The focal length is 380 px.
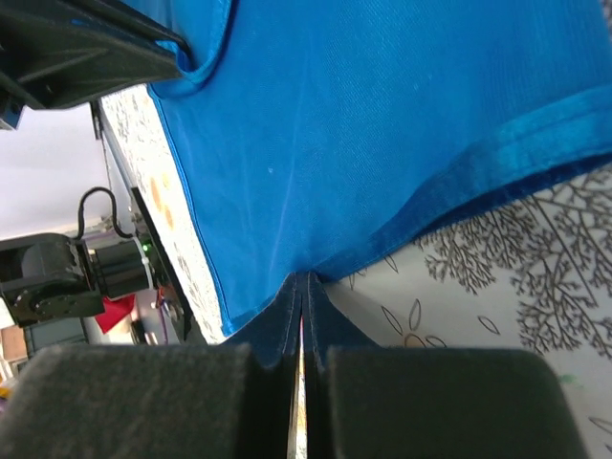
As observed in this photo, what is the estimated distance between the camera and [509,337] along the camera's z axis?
86mm

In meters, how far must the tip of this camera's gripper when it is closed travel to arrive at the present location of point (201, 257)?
0.16

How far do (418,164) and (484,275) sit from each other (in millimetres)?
31

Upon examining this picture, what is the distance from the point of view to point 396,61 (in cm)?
9.1

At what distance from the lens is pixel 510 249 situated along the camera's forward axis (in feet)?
0.27

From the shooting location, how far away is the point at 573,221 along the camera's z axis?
0.07 metres

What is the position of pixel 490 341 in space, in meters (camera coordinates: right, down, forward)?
(0.045, 0.026, 0.091)

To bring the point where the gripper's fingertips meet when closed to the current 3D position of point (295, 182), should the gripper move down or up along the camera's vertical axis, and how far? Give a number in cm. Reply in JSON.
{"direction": "up", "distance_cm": 3.9}

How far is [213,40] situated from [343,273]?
0.12 metres

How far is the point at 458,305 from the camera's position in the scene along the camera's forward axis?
0.315 feet

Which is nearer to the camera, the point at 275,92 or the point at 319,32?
the point at 319,32

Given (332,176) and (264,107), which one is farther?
(264,107)

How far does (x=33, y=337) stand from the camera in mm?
2126

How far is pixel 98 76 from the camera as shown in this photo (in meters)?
0.20

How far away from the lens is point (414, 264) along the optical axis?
0.346 ft

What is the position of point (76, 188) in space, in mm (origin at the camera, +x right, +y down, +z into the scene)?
(-416, -81, 676)

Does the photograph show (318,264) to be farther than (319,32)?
Yes

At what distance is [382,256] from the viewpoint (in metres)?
0.11

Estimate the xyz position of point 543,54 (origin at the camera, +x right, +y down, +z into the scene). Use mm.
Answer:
(42, -32, 66)

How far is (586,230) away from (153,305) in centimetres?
53.6

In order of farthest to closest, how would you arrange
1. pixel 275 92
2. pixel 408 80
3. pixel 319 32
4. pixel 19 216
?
pixel 19 216 > pixel 275 92 > pixel 319 32 > pixel 408 80

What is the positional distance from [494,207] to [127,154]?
0.46 m

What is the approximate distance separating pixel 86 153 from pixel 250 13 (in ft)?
2.02

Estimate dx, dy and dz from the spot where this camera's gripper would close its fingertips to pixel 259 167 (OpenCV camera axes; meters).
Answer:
(-0.019, -0.048, 0.018)

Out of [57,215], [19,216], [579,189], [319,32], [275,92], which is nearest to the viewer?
[579,189]

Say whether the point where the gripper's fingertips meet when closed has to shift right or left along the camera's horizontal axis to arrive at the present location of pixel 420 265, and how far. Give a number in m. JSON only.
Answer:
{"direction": "right", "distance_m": 0.033}

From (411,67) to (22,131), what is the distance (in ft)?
2.17
